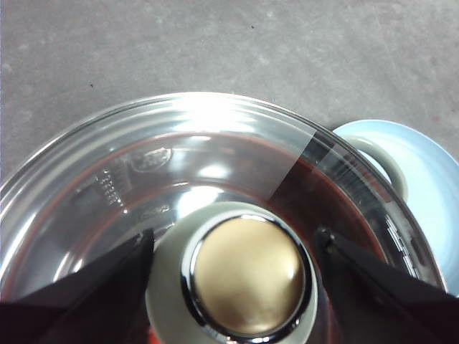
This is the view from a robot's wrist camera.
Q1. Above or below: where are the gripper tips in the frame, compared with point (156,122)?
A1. In the frame, the gripper tips are below point (156,122).

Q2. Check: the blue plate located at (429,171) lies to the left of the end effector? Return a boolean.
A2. false

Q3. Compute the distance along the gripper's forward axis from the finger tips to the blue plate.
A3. 26 cm along the approach axis.

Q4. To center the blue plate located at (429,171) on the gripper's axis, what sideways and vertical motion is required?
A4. The gripper should go 24 cm to the right and 7 cm down.

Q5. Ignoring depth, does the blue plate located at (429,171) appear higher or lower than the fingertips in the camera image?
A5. In the camera image, the blue plate located at (429,171) appears higher than the fingertips.

